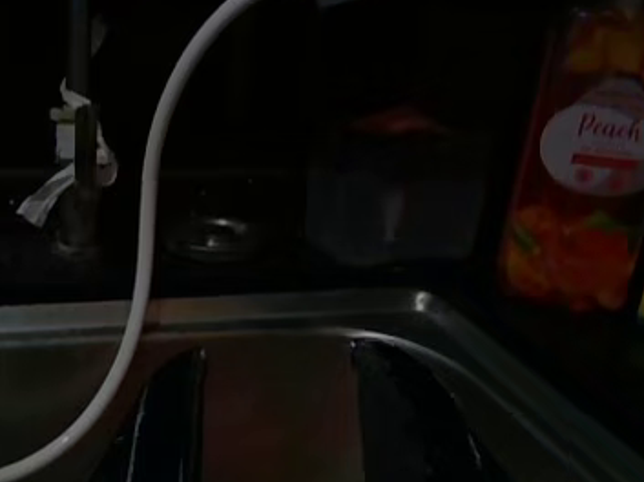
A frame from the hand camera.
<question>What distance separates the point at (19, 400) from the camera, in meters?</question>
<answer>0.459 meters.</answer>
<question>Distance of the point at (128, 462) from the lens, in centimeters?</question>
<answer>7.6 centimeters.</answer>
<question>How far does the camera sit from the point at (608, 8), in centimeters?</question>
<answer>47.5 centimeters.</answer>
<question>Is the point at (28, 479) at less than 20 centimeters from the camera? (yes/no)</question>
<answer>No.</answer>
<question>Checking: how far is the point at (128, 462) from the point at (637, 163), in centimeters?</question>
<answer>46.9 centimeters.</answer>
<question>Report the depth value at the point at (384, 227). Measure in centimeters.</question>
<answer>56.1 centimeters.</answer>
